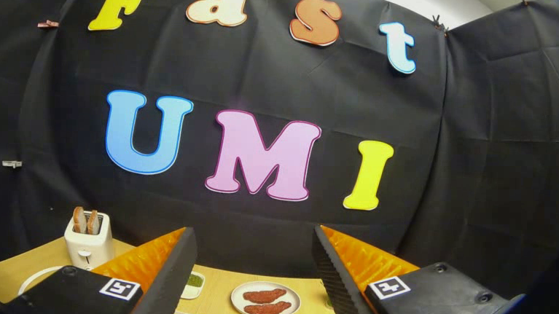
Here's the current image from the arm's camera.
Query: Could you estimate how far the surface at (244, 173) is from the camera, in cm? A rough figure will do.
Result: 78 cm
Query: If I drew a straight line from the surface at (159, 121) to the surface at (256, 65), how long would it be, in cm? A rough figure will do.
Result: 39 cm
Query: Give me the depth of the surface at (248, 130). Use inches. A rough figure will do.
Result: 30 in
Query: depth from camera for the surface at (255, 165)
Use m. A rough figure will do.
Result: 0.78 m
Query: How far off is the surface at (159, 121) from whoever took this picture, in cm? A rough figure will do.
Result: 71 cm
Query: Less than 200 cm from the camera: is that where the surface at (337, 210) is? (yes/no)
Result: yes
